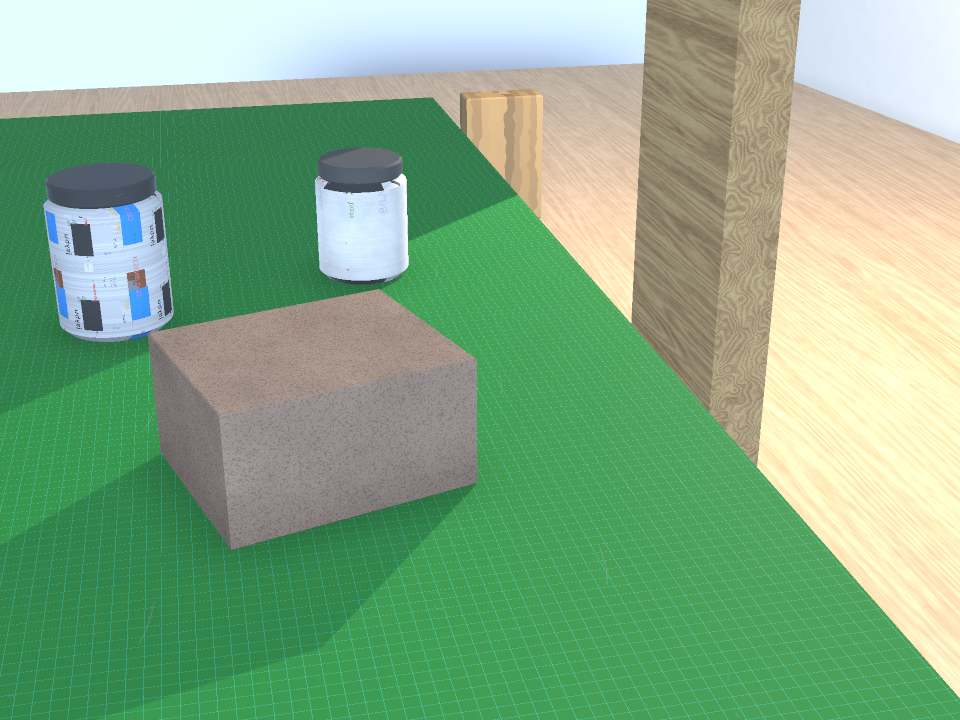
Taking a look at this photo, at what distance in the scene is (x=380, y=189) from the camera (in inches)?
43.97

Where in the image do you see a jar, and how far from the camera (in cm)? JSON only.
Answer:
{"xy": [108, 251], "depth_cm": 99.8}

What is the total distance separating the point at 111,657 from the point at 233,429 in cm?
13.7

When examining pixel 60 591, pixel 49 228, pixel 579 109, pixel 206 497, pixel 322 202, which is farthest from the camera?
pixel 579 109

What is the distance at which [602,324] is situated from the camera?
1.06 m

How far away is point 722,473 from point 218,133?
1014 millimetres

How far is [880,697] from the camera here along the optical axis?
24.78 inches

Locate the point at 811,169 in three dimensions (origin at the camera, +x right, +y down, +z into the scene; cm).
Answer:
(102.1, -58.7, 404.6)

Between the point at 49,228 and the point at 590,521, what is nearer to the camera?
the point at 590,521

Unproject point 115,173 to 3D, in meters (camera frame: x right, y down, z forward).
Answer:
(-0.284, -0.146, 1.025)

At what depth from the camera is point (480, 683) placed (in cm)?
64.0

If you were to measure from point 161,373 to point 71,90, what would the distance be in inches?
182.57

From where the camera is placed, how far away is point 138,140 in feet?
5.32

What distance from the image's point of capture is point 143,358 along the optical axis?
1003mm

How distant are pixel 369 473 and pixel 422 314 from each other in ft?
1.07

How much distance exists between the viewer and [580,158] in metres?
4.17

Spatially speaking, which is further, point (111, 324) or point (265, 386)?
point (111, 324)

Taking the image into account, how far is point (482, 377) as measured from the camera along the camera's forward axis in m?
0.97
